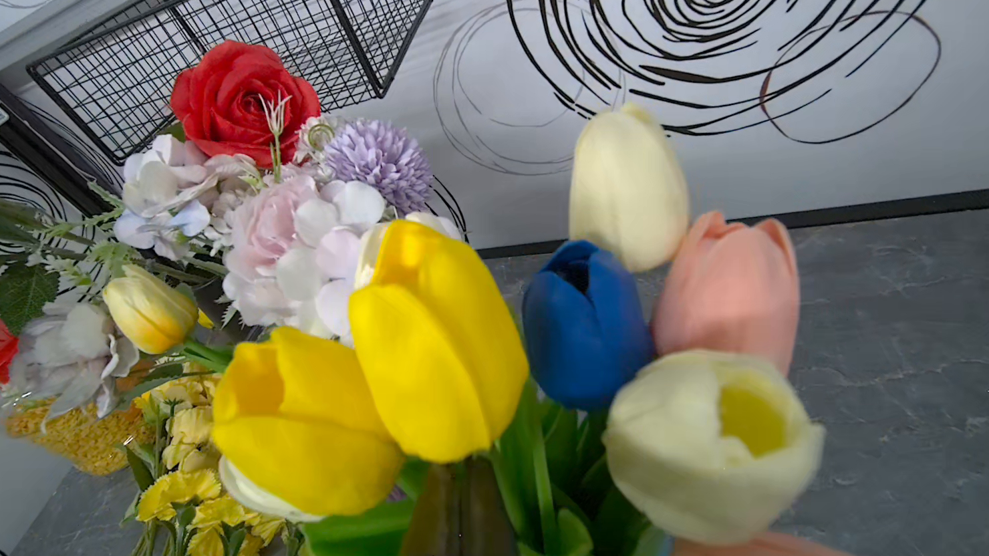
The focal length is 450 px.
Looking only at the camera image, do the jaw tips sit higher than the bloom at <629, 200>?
no
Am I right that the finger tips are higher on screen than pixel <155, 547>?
yes
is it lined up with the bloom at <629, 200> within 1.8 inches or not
no
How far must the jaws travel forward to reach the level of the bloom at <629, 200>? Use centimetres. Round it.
4 centimetres
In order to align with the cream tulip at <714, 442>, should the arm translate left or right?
right
